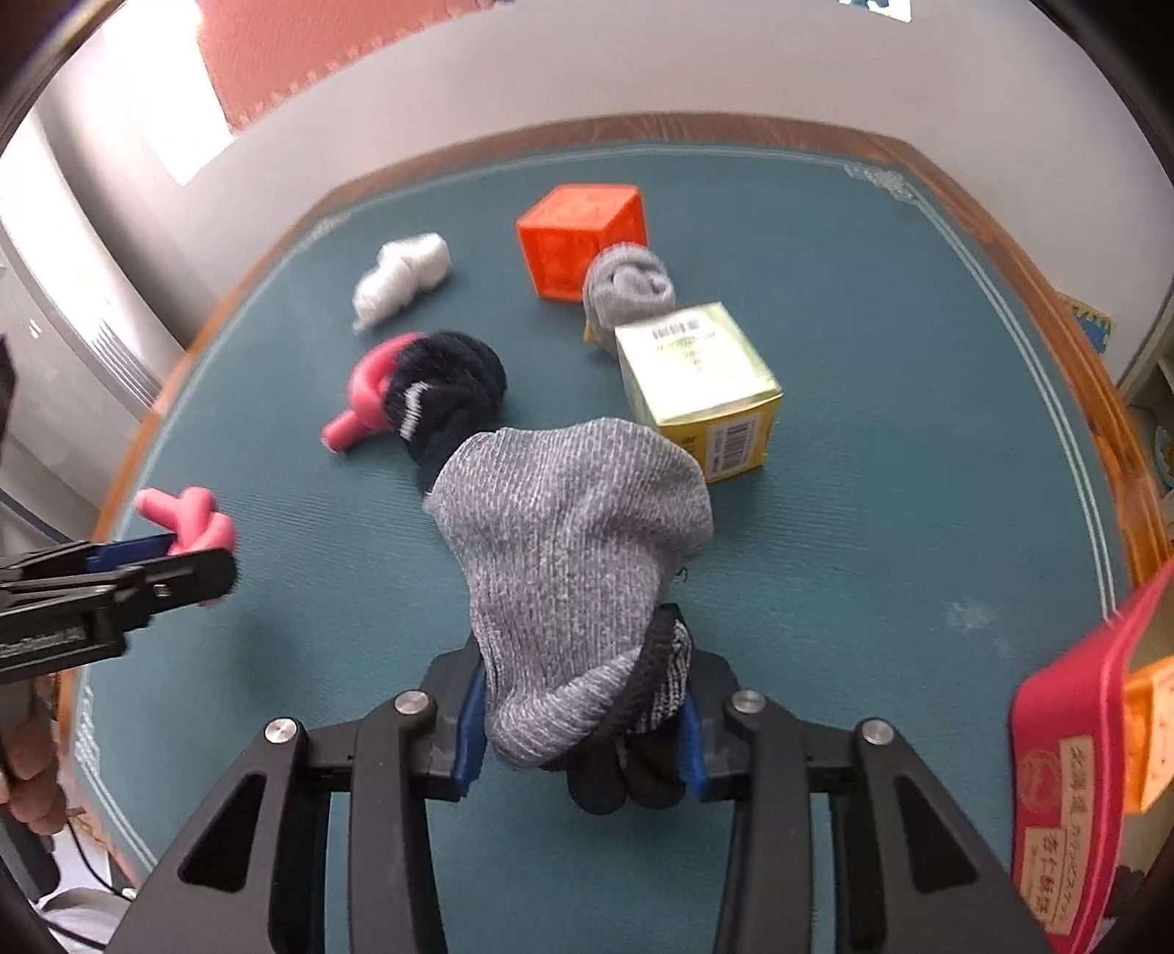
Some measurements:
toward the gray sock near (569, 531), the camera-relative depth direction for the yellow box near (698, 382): closer
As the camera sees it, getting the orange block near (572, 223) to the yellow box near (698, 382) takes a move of 1.7in to the right, 4.1in down and 2.3in back.
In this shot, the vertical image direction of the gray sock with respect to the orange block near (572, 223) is down.
